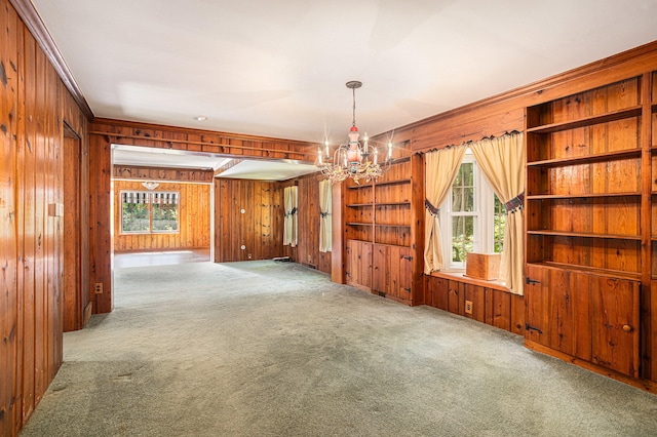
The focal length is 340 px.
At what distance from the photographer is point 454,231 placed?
15.9 ft

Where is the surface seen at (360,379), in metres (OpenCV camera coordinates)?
(0.25, 1.27, 2.69)

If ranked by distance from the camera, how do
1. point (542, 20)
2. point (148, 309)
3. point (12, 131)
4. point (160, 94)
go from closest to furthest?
point (12, 131), point (542, 20), point (160, 94), point (148, 309)

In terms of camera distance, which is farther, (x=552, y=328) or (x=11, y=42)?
(x=552, y=328)

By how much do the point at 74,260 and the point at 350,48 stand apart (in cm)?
374

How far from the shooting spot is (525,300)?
338 cm

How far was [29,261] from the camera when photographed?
7.26ft

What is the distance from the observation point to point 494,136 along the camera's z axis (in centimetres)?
384

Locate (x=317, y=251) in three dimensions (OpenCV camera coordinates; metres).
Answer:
(-0.26, 0.82, 8.38)

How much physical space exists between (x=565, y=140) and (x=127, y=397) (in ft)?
14.4

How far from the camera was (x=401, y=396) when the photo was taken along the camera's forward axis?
2.43 meters

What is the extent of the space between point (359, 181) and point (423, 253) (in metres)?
1.92

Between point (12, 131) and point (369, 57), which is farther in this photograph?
point (369, 57)

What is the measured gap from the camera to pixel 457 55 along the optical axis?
2.80 m

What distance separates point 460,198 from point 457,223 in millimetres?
348

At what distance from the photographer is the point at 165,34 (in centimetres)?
246

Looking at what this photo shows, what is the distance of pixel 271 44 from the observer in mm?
2602

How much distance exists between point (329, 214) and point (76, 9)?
601 centimetres

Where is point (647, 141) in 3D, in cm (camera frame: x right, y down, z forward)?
(245, -60, 262)

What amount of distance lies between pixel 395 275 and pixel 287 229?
5324 mm

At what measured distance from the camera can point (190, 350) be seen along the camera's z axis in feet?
10.7

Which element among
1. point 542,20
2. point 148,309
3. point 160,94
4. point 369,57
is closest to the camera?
point 542,20

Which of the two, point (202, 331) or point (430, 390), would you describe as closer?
point (430, 390)
